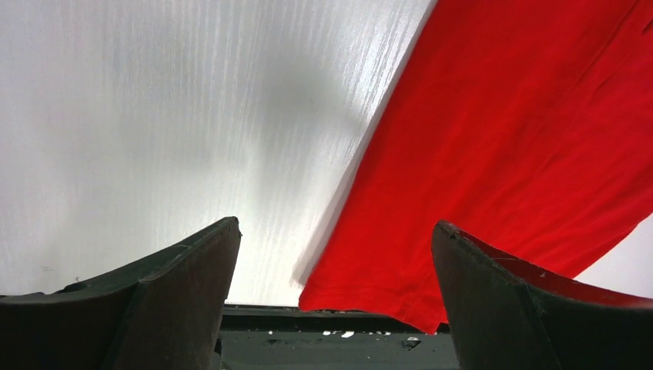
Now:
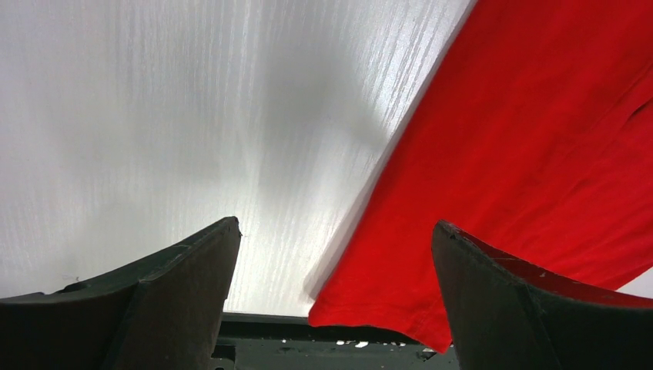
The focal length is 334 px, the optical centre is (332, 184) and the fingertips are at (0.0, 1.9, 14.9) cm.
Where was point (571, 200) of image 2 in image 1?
[545, 175]
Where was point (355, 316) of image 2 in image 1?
[344, 300]
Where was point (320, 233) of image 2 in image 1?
[306, 217]
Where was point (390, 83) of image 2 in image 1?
[369, 68]
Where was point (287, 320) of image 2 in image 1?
[273, 312]
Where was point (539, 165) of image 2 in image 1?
[513, 142]
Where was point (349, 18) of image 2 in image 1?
[330, 3]
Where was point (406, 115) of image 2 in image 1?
[385, 98]
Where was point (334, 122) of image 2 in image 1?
[317, 105]
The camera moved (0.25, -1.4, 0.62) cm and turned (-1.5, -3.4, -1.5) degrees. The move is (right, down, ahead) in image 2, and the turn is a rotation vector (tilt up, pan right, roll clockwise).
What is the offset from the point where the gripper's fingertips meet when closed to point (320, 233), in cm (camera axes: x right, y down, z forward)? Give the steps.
Match in image 1: (306, 217)
Lens distortion: small
Corrected for the turn = (306, 217) rotated by (1.5, 3.4, 1.5) degrees = (325, 208)
Parallax in y = 208 - 233 = -25 px
Pixels from centre = 208 - 184 = 24 px
Depth = (focal length · move down - pixels from centre · move ahead) / parallax = (334 · (-1.4) - 24 · 0.62) / (-25) = (-467.6 - 14.88) / (-25) = -482.48 / (-25) = 19.3 cm
Right of the camera = (x - centre x) · depth / focal length = (320 - 332) · 19.3 / 334 = -0.7 cm
Down from the camera = (y - centre y) · depth / focal length = (233 - 184) · 19.3 / 334 = 2.8 cm
From the fingertips = (right, down, depth) - fingertips = (-0.7, 2.8, 19.3) - (0.0, 1.9, 14.9) = (-0.7, 0.9, 4.4) cm
If I closed now, would that point be between the fingertips? no
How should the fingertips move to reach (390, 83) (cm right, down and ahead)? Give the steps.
Match in image 1: (369, 68)
Lens distortion: small
Corrected for the turn = (369, 68) rotated by (1.5, 3.4, 1.5) degrees = (393, 58)
Parallax in y = 58 - 83 = -25 px
Pixels from centre = 58 - 184 = -126 px
Depth = (focal length · move down - pixels from centre · move ahead) / parallax = (334 · (-1.4) - (-126) · 0.62) / (-25) = (-467.6 - (-78.12)) / (-25) = -389.48 / (-25) = 15.6 cm
Right of the camera = (x - centre x) · depth / focal length = (390 - 332) · 15.6 / 334 = 2.7 cm
Down from the camera = (y - centre y) · depth / focal length = (83 - 184) · 15.6 / 334 = -4.7 cm
From the fingertips = (right, down, depth) - fingertips = (2.7, -4.7, 15.6) - (0.0, 1.9, 14.9) = (2.7, -6.6, 0.7) cm
If I closed now, would that point be between the fingertips? no
